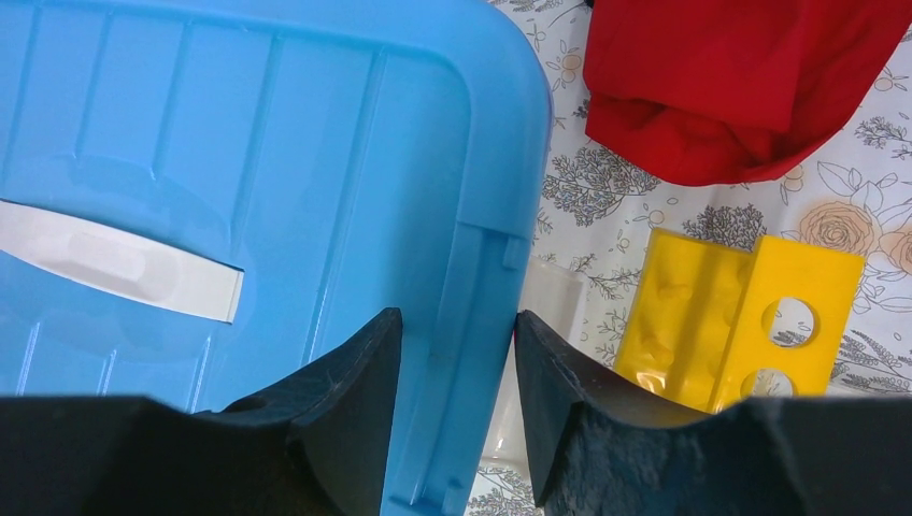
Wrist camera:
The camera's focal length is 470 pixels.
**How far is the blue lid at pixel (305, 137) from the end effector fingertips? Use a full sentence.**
The gap from the gripper tips to the blue lid at pixel (305, 137) is around 8.3 cm.

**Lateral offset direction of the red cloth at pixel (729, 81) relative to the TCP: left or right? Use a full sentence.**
Measured against the claw, the red cloth at pixel (729, 81) lies right.

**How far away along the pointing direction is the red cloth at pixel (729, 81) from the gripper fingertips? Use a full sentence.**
The forward offset of the red cloth at pixel (729, 81) from the gripper's fingertips along the gripper's axis is 15.1 cm.

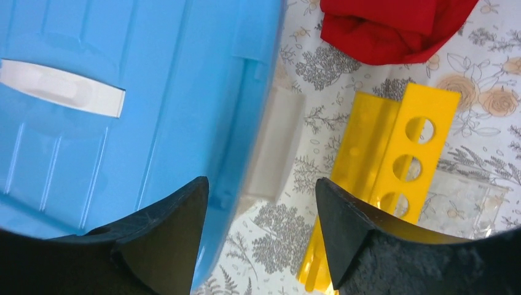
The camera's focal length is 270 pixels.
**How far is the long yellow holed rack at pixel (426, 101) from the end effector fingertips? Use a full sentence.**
The gap from the gripper tips to the long yellow holed rack at pixel (426, 101) is around 15.3 cm.

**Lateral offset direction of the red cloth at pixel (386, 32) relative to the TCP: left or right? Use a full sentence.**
Measured against the claw, the red cloth at pixel (386, 32) lies right.

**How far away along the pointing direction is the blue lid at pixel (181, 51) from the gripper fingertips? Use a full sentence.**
The forward offset of the blue lid at pixel (181, 51) from the gripper's fingertips along the gripper's axis is 7.4 cm.

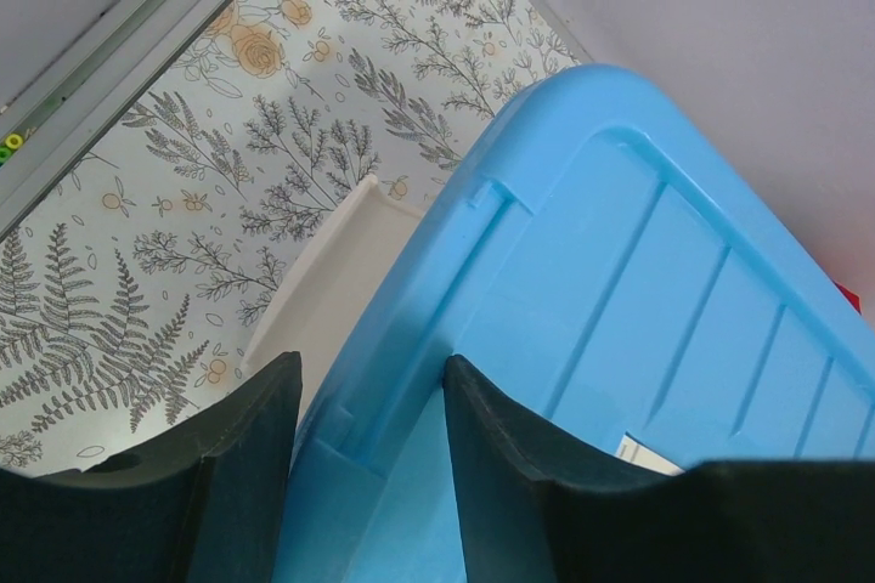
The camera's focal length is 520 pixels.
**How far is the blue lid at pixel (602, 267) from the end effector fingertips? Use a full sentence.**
The gap from the gripper tips to the blue lid at pixel (602, 267) is around 8.7 cm.

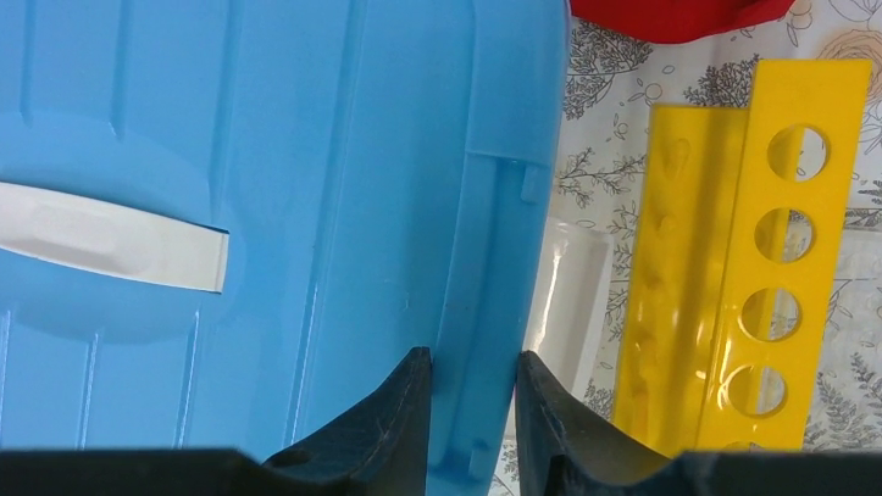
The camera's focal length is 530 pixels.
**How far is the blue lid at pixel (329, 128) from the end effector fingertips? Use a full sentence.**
The gap from the gripper tips to the blue lid at pixel (329, 128) is around 7.7 cm.

